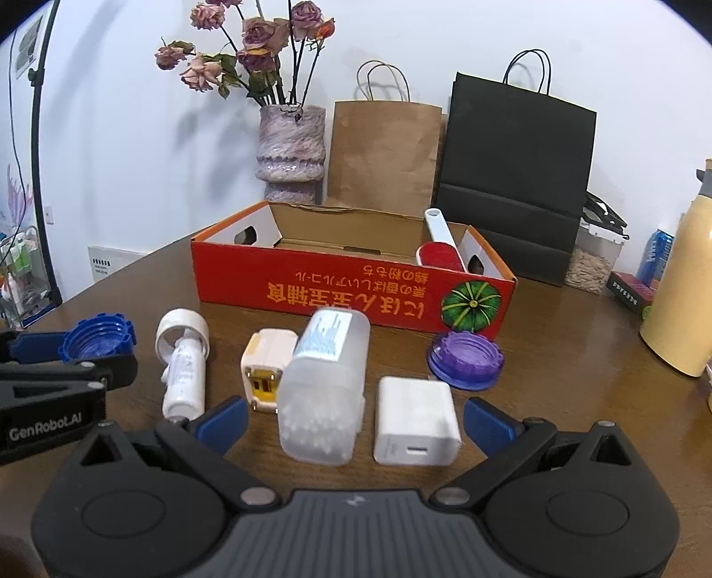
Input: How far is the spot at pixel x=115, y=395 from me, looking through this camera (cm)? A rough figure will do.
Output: Roughly 20cm.
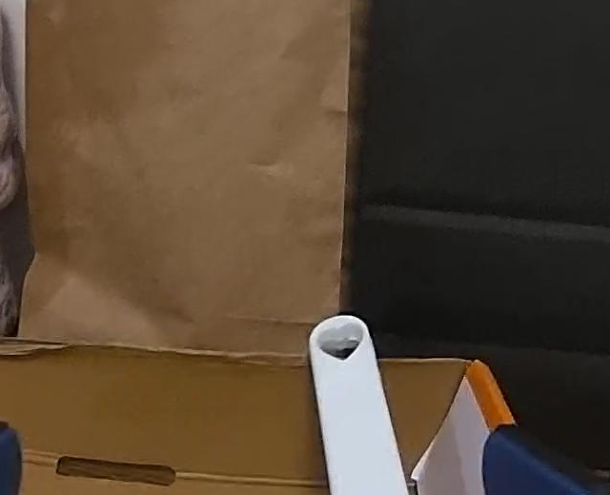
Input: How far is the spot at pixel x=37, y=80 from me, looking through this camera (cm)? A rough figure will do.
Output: Roughly 41cm.
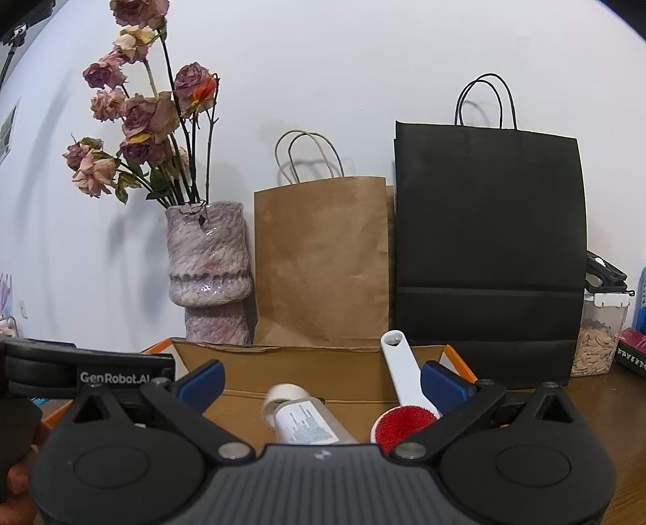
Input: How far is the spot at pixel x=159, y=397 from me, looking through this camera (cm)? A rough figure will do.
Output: Roughly 7cm.
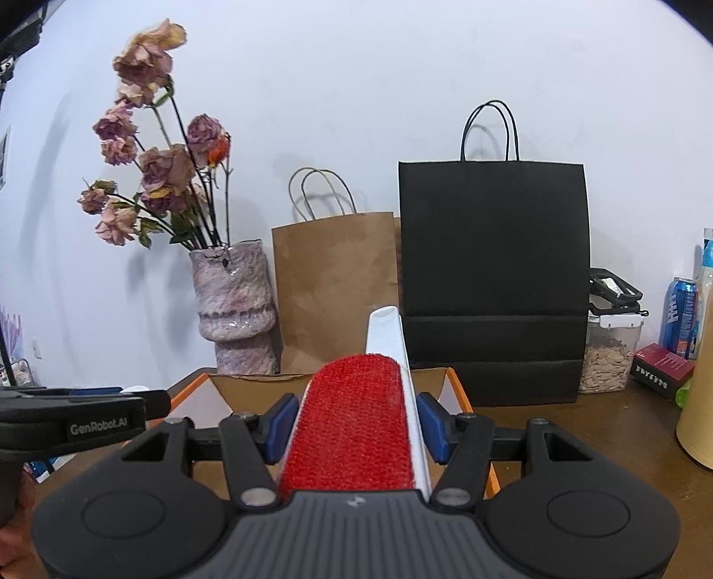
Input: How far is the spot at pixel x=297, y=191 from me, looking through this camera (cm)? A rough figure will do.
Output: Roughly 52cm.
